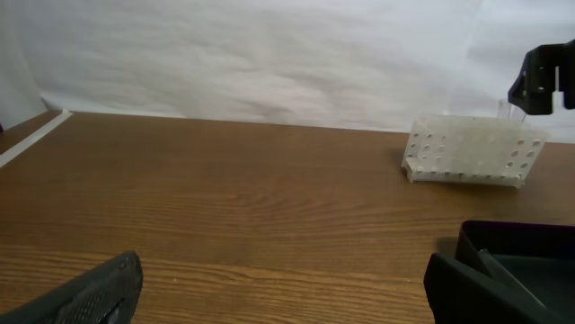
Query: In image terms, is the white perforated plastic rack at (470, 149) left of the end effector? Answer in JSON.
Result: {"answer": false}
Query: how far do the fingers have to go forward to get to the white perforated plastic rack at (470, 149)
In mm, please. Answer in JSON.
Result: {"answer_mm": 346}
